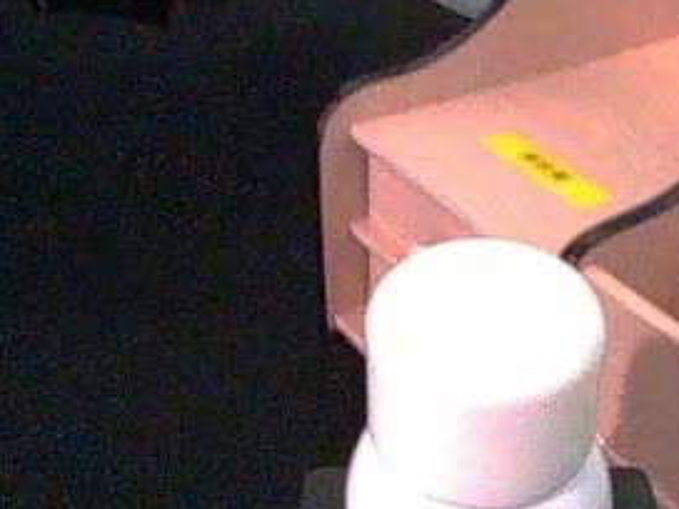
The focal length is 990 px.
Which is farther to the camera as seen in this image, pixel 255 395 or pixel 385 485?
pixel 255 395

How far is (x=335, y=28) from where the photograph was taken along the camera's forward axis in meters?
0.622

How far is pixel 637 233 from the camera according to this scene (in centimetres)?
25.4

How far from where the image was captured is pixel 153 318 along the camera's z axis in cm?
37.9

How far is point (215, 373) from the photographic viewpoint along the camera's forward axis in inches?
13.90

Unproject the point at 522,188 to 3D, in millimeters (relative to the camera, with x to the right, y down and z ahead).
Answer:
(56, -20, 294)

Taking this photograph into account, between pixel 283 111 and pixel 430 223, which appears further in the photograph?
pixel 283 111

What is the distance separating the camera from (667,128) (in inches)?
12.89

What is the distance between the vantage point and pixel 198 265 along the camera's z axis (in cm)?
40.7

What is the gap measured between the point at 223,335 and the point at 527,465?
252 mm

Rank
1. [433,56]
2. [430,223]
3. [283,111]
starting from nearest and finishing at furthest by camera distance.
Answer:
[430,223] → [433,56] → [283,111]

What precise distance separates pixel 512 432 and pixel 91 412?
24.0 cm

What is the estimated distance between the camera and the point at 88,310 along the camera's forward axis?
383mm

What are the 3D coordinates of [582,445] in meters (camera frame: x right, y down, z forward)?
(0.033, 0.026, 0.132)

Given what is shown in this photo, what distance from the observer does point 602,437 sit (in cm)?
25.9

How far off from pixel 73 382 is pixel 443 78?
0.542 feet

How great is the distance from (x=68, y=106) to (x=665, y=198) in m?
0.361

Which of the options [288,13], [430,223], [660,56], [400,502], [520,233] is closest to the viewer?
[400,502]

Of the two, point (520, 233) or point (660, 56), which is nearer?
point (520, 233)

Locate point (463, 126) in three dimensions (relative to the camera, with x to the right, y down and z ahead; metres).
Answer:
(0.042, -0.043, 0.327)

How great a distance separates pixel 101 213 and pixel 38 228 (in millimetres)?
26

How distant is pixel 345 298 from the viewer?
1.192ft
